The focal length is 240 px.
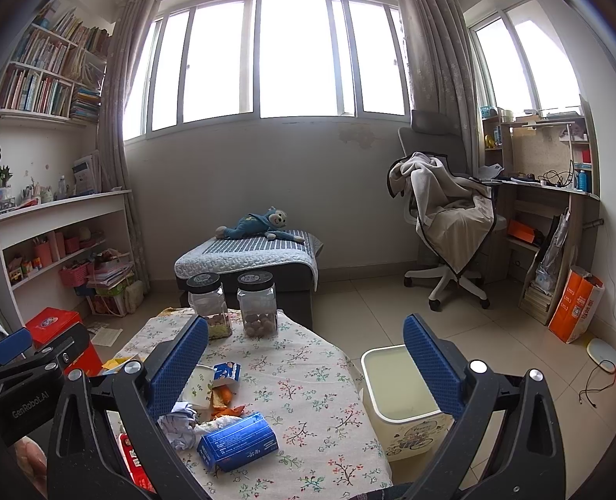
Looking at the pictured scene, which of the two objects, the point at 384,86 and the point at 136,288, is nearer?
the point at 136,288

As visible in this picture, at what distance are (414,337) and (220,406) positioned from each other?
1.392ft

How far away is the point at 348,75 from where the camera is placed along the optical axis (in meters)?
1.279

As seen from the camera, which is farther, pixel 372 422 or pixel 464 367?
pixel 372 422

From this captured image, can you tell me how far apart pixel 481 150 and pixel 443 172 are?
815mm

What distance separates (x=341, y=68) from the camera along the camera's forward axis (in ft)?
4.141

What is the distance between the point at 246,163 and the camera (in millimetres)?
1328

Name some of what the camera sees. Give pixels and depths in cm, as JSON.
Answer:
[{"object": "cream trash bin", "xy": [401, 397], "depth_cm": 55.0}, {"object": "office chair", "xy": [436, 146], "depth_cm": 127.0}, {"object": "blue box", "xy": [239, 439], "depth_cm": 26.7}]

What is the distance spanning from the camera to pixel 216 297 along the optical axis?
22.34 inches

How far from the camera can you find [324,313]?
119.7cm

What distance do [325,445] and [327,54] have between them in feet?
6.208

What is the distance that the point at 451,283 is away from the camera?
54.48 inches

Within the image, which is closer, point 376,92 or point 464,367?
point 464,367

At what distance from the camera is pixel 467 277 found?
50.85 inches

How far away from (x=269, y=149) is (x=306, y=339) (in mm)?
1116

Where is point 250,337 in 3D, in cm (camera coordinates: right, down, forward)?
(-15.2, 23.3, 60.0)

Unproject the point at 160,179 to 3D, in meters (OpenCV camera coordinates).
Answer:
(-0.941, -0.450, 1.276)

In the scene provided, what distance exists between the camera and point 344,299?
1.329 meters
